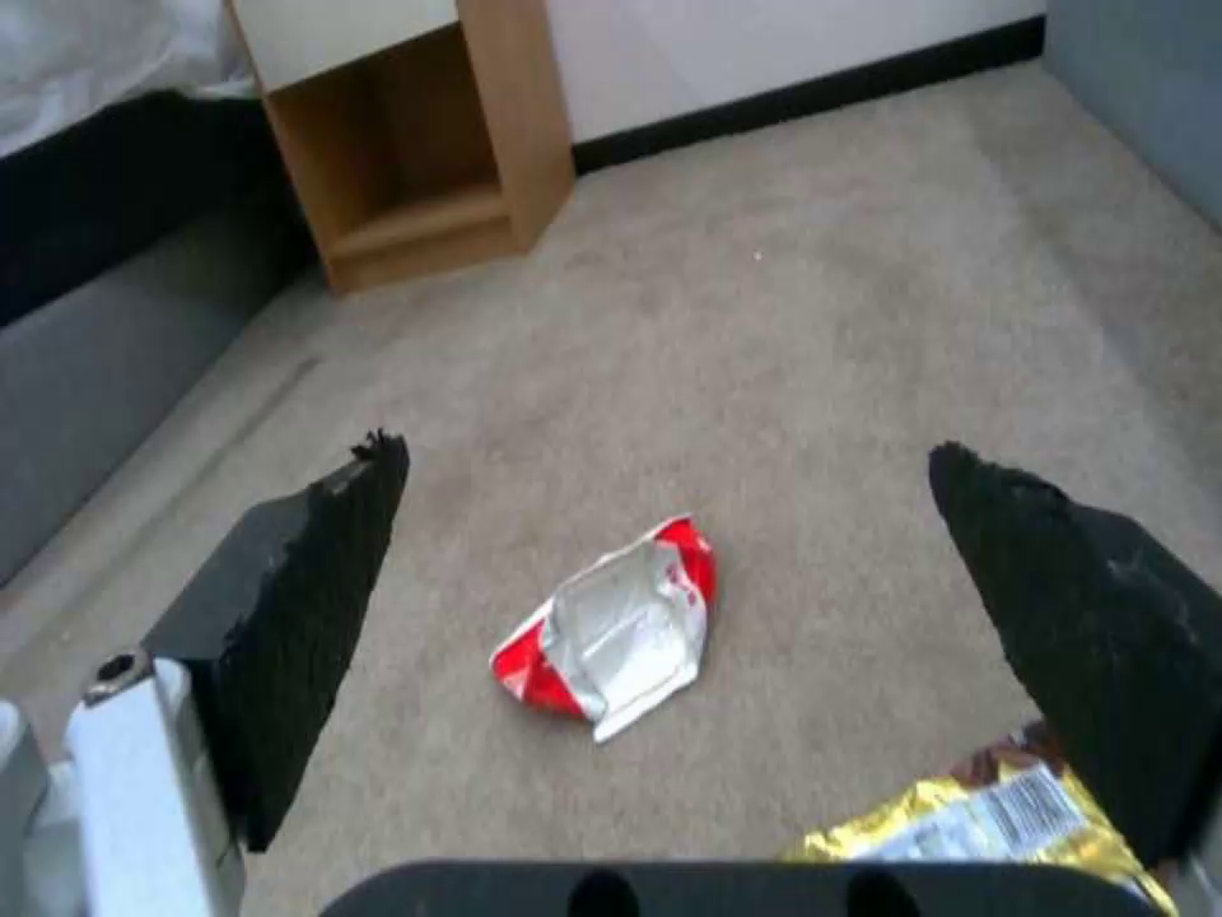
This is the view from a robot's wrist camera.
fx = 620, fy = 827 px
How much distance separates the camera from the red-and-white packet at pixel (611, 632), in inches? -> 15.1
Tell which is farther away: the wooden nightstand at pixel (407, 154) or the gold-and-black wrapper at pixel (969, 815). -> wooden nightstand
